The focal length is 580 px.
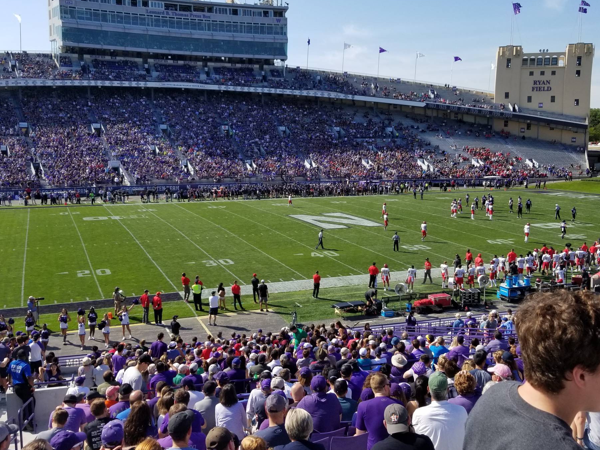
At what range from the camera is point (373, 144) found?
216ft

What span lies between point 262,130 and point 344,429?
60.1 metres

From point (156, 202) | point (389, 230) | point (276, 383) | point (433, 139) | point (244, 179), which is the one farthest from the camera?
point (433, 139)

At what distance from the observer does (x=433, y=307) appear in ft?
64.1

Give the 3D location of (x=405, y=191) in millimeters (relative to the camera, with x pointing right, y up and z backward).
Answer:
(9578, 3003, -52345)

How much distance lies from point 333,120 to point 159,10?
25490 mm

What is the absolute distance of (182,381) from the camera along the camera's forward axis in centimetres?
733

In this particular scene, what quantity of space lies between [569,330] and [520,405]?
0.99 ft

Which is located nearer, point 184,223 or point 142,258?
point 142,258

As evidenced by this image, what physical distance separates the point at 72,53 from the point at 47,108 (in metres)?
12.8

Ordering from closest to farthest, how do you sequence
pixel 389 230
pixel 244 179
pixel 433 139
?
pixel 389 230
pixel 244 179
pixel 433 139

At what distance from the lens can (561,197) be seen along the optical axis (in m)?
46.5

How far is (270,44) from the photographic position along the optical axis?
252 feet

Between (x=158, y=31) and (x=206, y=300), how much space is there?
194ft

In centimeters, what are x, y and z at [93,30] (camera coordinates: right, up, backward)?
(-2427, 2290, -6894)

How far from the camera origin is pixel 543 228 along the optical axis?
107ft

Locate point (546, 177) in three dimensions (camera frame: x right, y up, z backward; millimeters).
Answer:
(26222, 4992, -60700)

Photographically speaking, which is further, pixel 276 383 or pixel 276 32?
pixel 276 32

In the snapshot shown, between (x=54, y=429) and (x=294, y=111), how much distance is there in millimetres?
67167

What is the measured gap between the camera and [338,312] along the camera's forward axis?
19.2 m

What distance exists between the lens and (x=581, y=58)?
246 feet

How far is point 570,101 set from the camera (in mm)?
75489

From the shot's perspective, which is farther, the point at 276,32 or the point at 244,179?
the point at 276,32
